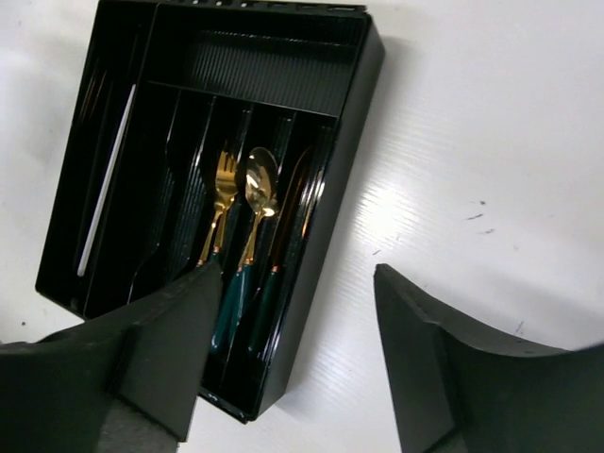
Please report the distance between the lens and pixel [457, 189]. 11.1 inches
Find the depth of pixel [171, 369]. 3.9 inches
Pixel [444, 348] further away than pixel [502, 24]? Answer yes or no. no
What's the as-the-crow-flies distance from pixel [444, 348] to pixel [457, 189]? 9.2 inches
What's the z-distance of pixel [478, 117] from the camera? 11.0 inches
